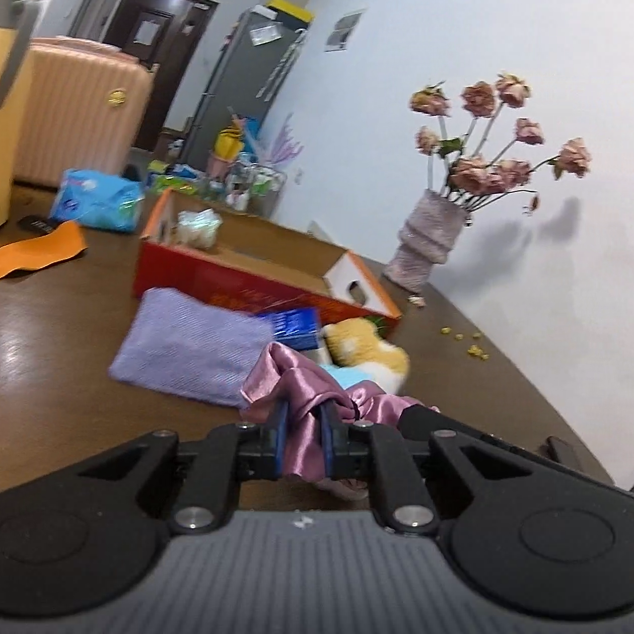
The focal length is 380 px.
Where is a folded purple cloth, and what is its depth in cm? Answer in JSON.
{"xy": [191, 346], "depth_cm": 30.2}
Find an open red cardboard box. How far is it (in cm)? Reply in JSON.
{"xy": [257, 282], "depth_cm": 40.8}
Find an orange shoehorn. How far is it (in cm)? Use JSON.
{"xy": [4, 266], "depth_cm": 30.4}
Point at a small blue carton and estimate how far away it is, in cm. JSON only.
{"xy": [294, 327], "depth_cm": 39.0}
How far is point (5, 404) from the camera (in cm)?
20.1
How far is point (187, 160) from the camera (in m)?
2.883
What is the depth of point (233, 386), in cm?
31.5
